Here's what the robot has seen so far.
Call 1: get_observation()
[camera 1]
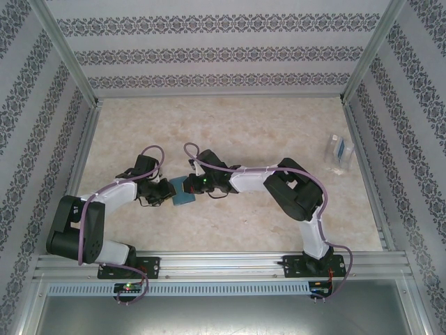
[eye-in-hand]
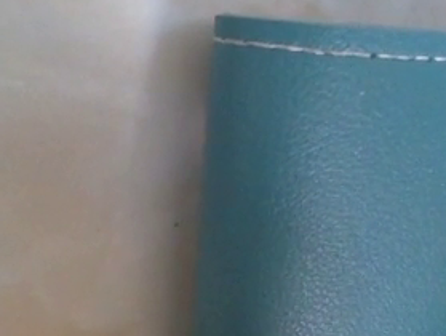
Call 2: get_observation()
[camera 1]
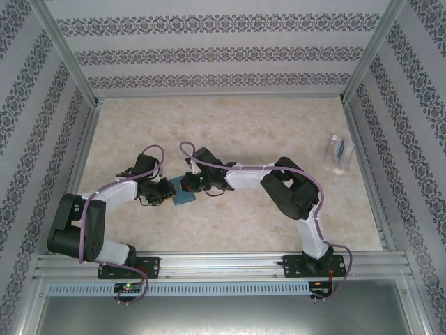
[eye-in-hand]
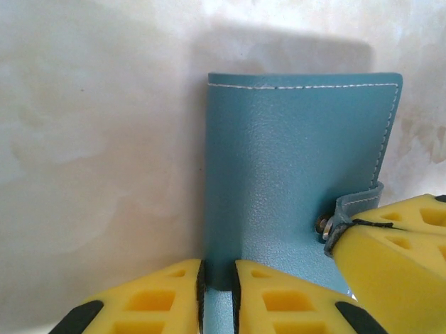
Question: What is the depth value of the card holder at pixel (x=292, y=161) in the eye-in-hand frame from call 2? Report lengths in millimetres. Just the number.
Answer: 86

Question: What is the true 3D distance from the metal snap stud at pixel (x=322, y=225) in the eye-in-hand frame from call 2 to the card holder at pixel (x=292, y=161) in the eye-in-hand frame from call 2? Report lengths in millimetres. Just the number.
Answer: 30

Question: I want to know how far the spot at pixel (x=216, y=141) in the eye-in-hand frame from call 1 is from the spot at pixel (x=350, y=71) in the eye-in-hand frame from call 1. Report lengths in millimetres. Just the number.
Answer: 18

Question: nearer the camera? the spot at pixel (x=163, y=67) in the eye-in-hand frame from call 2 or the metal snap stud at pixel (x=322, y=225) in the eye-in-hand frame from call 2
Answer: spot at pixel (x=163, y=67) in the eye-in-hand frame from call 2

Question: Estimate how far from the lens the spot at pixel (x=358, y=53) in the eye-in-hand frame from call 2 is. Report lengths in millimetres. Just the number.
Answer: 106

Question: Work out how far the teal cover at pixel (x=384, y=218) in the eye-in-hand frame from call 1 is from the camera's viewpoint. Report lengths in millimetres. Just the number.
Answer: 85

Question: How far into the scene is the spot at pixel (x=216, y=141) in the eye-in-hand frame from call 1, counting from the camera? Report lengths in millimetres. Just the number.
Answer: 78

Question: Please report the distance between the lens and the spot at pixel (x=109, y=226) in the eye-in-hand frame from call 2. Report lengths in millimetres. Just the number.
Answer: 80

